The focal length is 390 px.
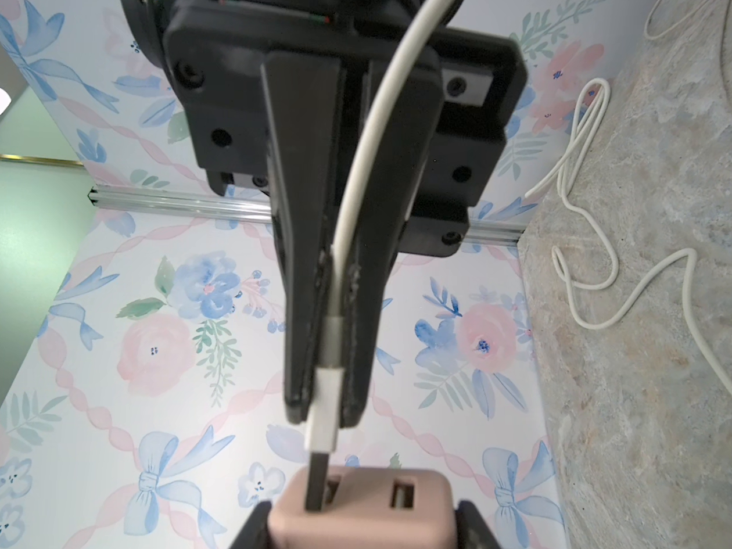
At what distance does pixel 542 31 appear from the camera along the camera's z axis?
0.578 meters

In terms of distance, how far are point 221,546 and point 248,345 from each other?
30.1 centimetres

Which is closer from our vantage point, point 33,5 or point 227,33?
point 227,33

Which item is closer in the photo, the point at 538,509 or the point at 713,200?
the point at 713,200

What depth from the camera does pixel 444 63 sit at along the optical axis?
0.373ft

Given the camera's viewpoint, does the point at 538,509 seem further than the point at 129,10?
Yes

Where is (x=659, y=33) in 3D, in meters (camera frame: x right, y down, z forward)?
(0.358, -0.273, 0.490)

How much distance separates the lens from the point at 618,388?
49.3 centimetres

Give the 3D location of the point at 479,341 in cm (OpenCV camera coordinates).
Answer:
(22.5, 12.7, 76.6)

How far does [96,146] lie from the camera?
76.0 cm

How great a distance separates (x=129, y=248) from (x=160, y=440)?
15.37 inches

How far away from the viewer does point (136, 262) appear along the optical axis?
2.611 feet

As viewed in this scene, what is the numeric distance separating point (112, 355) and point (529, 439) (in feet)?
2.461

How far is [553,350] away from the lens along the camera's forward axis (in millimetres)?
658

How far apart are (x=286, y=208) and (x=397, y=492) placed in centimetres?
6.6

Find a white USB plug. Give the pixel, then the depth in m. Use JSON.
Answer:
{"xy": [323, 418], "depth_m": 0.078}

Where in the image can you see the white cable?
[377, 122]

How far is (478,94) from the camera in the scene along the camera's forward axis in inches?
4.74

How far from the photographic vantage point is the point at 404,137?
92 millimetres
